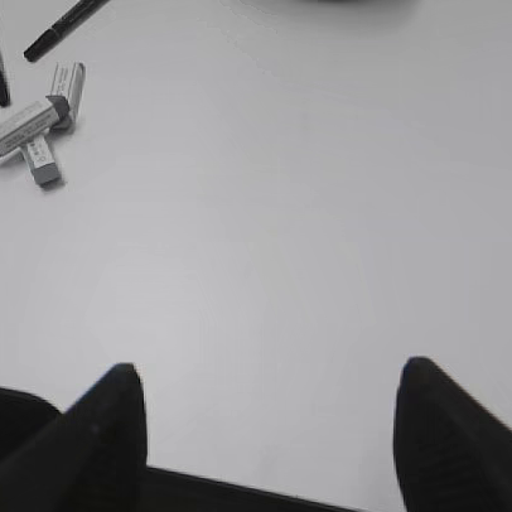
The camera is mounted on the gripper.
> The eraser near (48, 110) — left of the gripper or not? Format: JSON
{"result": true}
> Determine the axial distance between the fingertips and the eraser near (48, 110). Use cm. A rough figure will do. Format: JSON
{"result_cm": 31}
